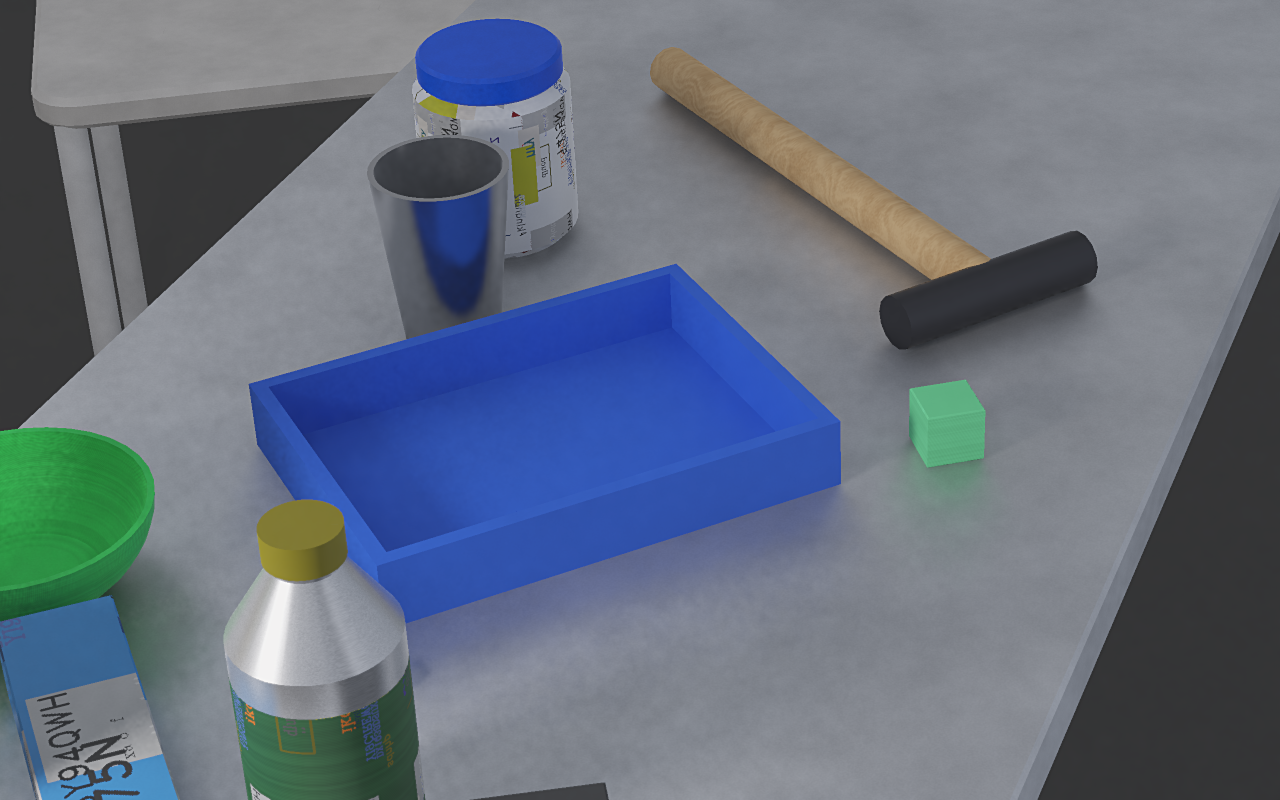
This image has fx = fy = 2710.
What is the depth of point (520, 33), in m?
1.361
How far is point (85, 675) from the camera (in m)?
1.041
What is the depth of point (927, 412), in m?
1.190
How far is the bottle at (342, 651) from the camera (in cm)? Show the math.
Actual size ~ 6.2 cm
Opposite edges: (227, 665), (407, 644)
Size in pixels = sqrt((407 - 227)**2 + (665 - 644)**2) = 181 px
Depth = focal length * actual size / size in pixels = 2710 * 6.2 / 181 = 92.8 cm
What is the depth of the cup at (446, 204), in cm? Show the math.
Actual size ~ 9.1 cm
Opposite edges: (430, 136), (474, 319)
Size in pixels = sqrt((474 - 430)**2 + (319 - 136)**2) = 188 px
Depth = focal length * actual size / size in pixels = 2710 * 9.1 / 188 = 131.2 cm
